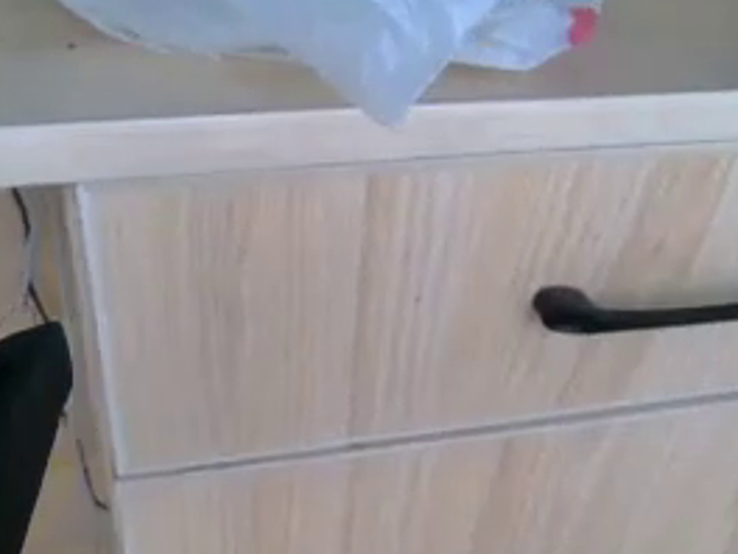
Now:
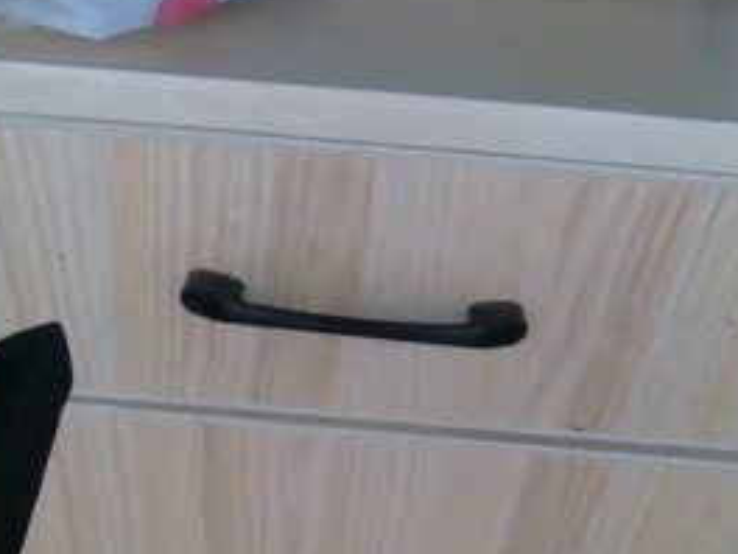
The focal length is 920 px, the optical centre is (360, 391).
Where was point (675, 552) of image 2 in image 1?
out of view
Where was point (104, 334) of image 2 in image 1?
[434, 370]
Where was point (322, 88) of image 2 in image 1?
[721, 93]
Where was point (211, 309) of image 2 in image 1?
[584, 323]
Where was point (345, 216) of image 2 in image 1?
[695, 212]
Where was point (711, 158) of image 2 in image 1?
out of view
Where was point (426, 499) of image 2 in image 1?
[682, 465]
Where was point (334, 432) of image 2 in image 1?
[622, 420]
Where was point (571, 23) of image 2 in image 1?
out of view
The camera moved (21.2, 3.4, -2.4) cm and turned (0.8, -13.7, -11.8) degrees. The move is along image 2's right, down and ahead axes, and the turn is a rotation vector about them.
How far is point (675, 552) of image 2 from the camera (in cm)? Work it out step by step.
In image 1: out of view, so can't triangulate
Depth by eye ≈ 42.6 cm
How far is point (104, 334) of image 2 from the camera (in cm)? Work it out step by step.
In image 1: (434, 370)
Lens distortion: small
Corrected for the turn = (434, 370) rotated by (-0.8, 13.7, 11.8) degrees = (664, 422)
Shift in x = 664 − 104 = 560 px
Pixels from centre = 664 − 360 = 304 px
Depth = (focal length × move right − pixels from centre × move ahead) ÷ shift = (920 × 21.2 − 304 × (-2.4)) ÷ 560 = (19504 − (-729.6)) ÷ 560 = 20233.6 ÷ 560 = 36.1 cm
